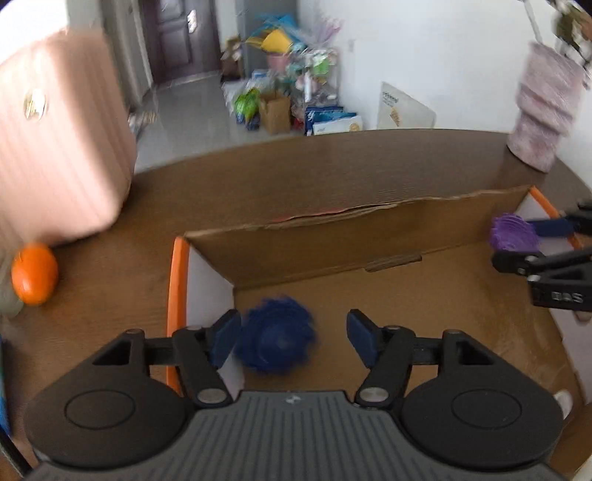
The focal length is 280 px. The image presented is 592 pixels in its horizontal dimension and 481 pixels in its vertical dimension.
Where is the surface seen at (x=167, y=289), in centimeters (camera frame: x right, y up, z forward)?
(-10.9, -3.6, 22.0)

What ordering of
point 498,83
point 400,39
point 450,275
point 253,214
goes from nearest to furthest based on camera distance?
point 450,275, point 253,214, point 498,83, point 400,39

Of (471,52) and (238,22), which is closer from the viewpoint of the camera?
(471,52)

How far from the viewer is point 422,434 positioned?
1.68 inches

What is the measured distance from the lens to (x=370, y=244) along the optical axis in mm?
209

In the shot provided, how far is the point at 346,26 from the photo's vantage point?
1264 mm

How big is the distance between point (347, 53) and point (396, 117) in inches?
26.20

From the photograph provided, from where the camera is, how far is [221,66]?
3498mm

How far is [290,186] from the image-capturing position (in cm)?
30.7

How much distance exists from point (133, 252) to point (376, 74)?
142.3cm

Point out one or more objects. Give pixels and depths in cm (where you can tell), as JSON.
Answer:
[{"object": "pink suitcase", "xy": [56, 148]}, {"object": "blurred dark blue toothed cap", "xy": [278, 337], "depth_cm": 15.9}, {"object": "open cardboard box", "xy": [318, 229], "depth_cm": 18.4}, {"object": "orange fruit", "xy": [35, 274]}]

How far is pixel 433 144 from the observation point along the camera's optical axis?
1.252 ft

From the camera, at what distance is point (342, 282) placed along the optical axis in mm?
219

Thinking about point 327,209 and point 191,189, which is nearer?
point 327,209

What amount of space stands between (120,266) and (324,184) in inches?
9.37

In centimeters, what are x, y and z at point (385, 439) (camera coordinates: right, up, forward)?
(1.8, -3.8, 4.3)

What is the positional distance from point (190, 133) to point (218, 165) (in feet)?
7.331

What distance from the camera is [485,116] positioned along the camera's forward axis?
656 mm
